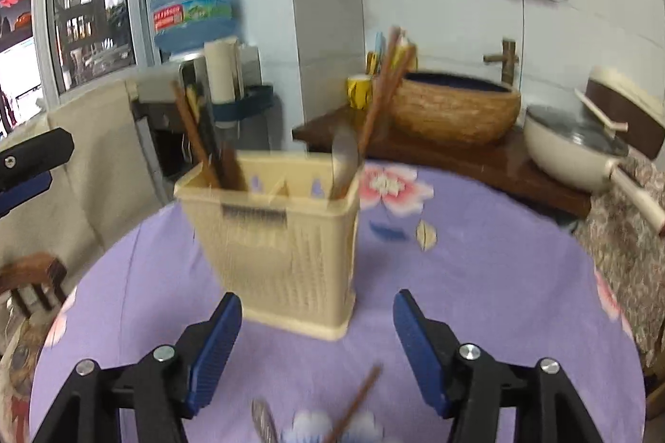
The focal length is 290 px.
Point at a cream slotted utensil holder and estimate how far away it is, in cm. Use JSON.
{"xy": [286, 250], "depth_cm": 21.3}
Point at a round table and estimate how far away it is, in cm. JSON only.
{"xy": [487, 279], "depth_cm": 30.2}
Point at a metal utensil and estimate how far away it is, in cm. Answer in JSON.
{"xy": [272, 437], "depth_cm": 19.0}
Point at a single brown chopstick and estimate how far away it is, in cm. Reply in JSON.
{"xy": [343, 422], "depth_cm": 19.7}
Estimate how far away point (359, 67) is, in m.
0.991
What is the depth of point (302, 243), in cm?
20.3
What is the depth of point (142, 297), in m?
0.320
